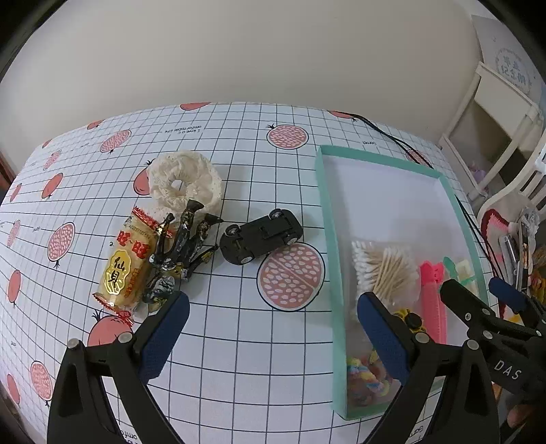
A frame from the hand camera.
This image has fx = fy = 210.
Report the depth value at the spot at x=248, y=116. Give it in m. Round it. Roughly 0.32 m.
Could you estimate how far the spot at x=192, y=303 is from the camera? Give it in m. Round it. Roughly 0.17 m.
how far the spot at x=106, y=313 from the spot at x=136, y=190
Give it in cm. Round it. Roughly 16 cm.
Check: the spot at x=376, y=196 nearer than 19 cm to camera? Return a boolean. False
